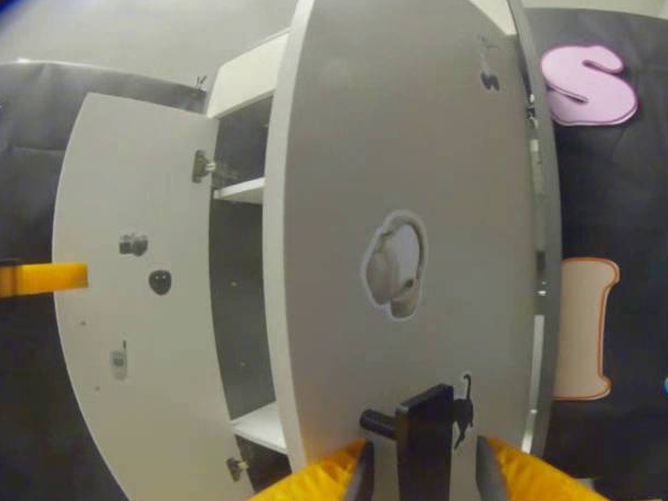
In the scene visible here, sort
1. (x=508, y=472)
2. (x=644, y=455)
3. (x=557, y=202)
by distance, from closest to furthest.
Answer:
(x=508, y=472) < (x=557, y=202) < (x=644, y=455)

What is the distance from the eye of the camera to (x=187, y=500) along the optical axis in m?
0.417

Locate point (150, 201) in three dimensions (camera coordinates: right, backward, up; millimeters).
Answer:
(-268, -464, 86)

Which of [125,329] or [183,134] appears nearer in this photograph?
[125,329]

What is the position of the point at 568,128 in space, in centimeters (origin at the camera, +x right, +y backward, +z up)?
(37.0, -47.4, 25.2)

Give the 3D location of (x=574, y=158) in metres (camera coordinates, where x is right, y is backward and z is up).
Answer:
(0.377, -0.470, 0.189)

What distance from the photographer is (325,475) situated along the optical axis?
0.334 ft

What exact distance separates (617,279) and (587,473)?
472 millimetres

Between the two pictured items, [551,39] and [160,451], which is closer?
[160,451]

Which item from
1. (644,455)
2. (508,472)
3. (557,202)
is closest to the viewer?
(508,472)

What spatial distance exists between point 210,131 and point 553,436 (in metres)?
0.874

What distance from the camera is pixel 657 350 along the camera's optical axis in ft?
1.280

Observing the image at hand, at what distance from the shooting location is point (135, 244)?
0.443 m

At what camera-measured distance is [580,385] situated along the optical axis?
0.463m

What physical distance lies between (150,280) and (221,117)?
12.35 inches

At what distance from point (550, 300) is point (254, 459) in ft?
2.006

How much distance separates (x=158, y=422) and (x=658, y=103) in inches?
39.59

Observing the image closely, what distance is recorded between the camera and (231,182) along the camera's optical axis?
59.4 centimetres

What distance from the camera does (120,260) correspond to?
424 mm

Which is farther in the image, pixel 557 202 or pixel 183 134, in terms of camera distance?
pixel 183 134

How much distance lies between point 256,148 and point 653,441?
1.007m

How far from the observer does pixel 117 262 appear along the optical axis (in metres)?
0.418

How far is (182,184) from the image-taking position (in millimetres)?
508
